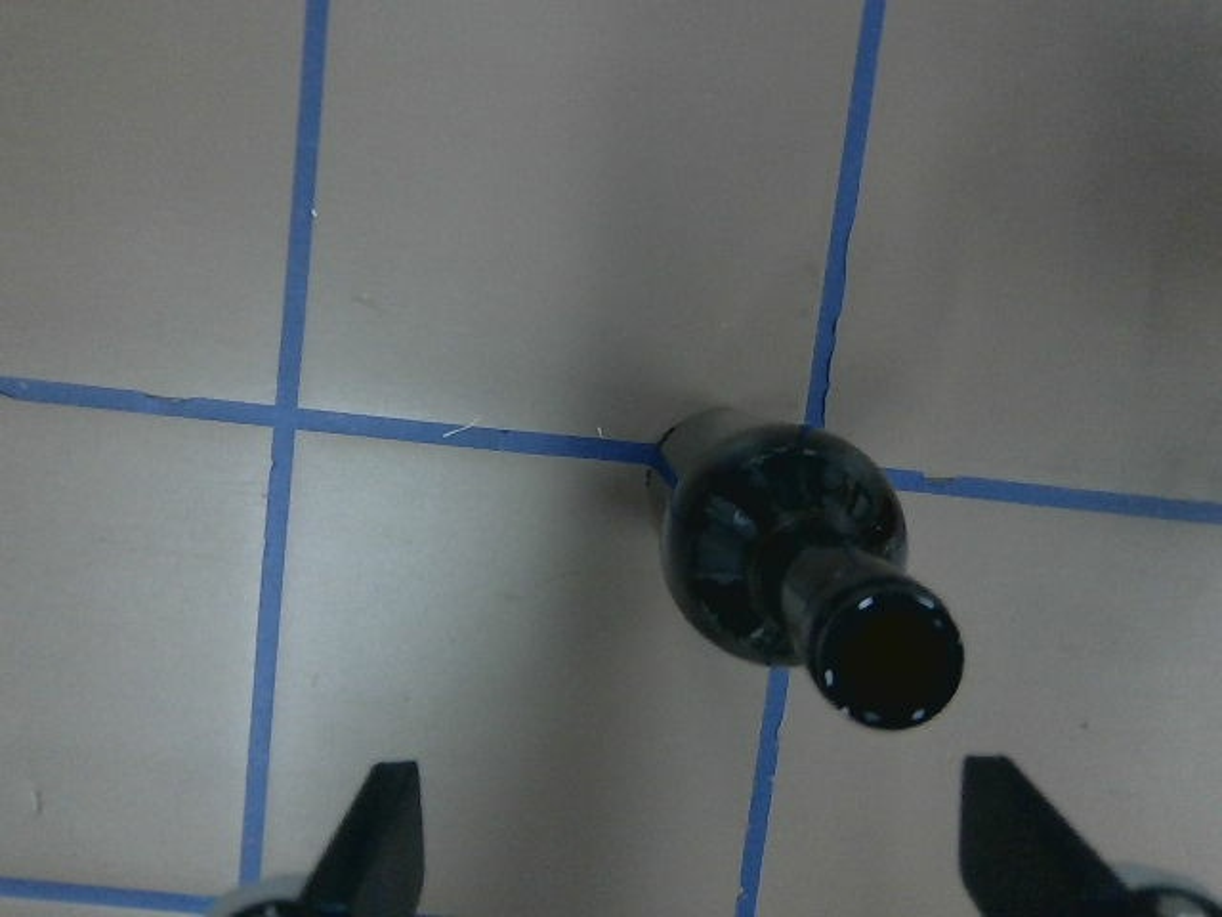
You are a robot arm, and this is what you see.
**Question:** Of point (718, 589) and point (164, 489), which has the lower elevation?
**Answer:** point (164, 489)

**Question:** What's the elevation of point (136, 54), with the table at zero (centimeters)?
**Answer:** 0.0 cm

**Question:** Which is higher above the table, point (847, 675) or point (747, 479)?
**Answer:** point (847, 675)

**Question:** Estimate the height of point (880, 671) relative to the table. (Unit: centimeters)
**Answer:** 24.8 cm

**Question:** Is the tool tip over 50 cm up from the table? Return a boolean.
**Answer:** false

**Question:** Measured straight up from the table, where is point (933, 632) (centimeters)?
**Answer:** 24.9 cm

